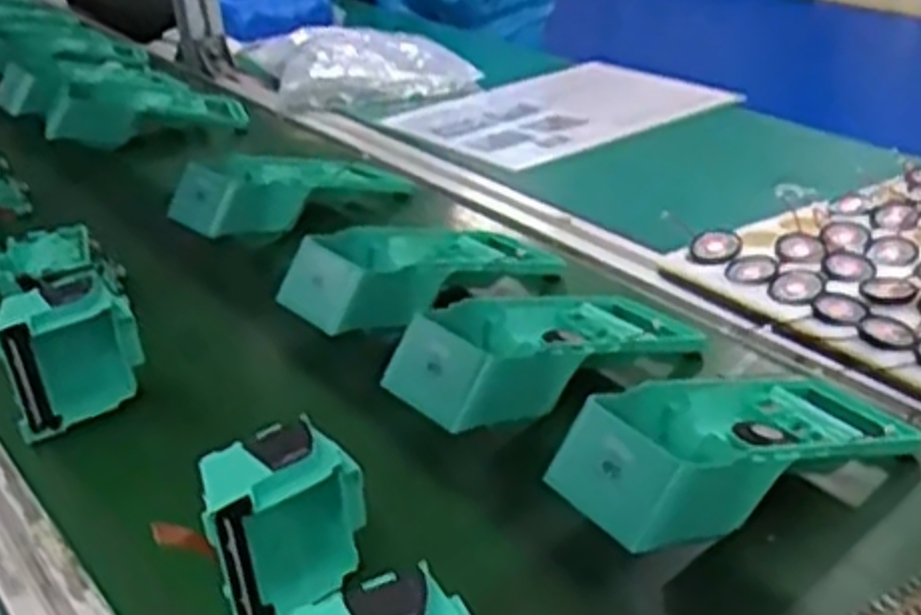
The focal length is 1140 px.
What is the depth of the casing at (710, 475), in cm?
57.2
